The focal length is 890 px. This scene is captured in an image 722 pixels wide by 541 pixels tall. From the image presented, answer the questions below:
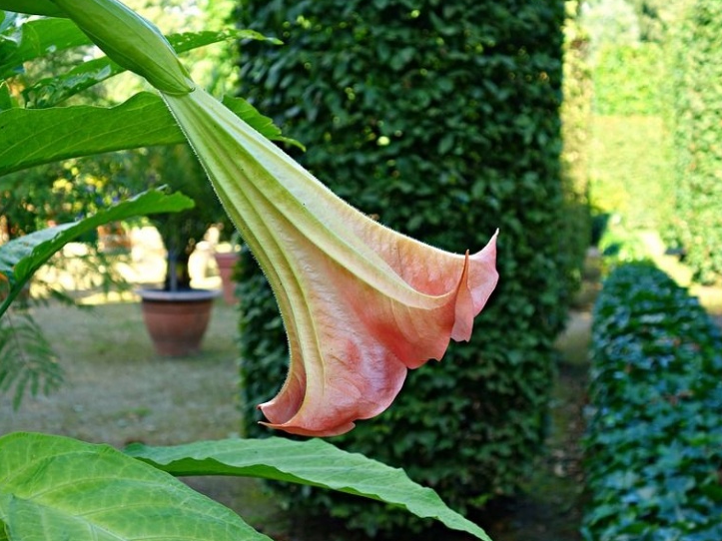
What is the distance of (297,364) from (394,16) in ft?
10.0

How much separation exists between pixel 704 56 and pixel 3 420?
864cm

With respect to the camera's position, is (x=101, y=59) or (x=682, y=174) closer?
(x=101, y=59)

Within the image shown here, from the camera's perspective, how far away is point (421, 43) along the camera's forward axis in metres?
3.48

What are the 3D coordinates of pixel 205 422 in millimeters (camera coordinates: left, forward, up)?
(1028, 5835, -1005)

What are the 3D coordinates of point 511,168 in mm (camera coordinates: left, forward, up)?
(-615, 3665, 418)

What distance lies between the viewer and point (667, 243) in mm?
13325

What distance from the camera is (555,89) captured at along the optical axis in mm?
3904

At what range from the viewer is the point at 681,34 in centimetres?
1170

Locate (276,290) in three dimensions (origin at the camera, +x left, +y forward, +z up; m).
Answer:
(0.06, 0.63, -0.01)

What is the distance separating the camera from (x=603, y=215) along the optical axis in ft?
55.0

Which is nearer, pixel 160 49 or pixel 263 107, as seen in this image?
pixel 160 49

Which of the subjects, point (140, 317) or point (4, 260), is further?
point (140, 317)

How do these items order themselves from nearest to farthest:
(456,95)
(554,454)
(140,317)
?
(456,95) → (554,454) → (140,317)

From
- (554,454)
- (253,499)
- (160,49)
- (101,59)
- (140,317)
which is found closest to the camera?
(160,49)

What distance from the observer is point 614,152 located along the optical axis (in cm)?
1620

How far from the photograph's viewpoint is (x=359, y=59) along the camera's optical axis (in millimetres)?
3451

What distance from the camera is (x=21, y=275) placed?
1.05 m

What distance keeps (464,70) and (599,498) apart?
1.74 meters

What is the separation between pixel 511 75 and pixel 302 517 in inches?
87.7

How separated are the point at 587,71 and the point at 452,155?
595cm

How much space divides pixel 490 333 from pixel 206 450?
280cm

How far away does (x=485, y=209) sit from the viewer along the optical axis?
11.8 feet
